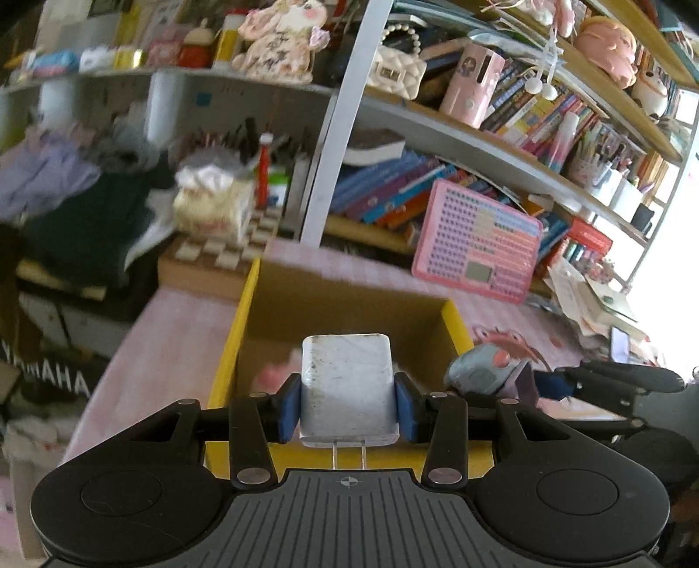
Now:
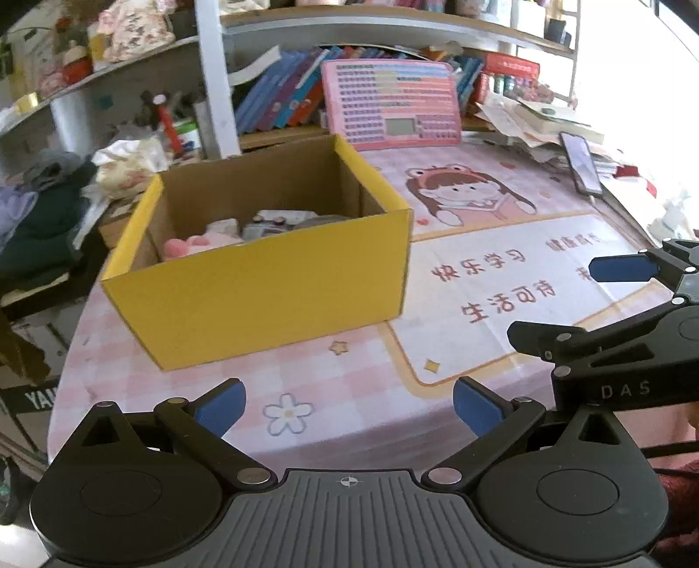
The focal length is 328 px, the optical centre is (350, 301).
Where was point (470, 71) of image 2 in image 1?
[554, 233]
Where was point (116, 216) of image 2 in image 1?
[182, 259]
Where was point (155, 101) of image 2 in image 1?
[262, 139]
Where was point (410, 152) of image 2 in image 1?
[477, 302]
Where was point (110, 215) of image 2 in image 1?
[175, 252]
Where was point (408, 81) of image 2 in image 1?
[502, 229]
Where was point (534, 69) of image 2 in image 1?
[606, 245]
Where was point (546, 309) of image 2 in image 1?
hidden
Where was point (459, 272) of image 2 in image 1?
hidden
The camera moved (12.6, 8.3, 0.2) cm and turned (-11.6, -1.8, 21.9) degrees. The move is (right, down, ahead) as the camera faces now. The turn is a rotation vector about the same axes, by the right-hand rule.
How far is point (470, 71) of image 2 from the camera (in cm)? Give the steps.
In image 1: (554, 233)
Lens distortion: too large to triangulate
Estimated depth ≈ 66.5 cm
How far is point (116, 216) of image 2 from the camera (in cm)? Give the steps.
In image 1: (182, 259)
Lens distortion: too large to triangulate
Estimated depth ≈ 41.3 cm
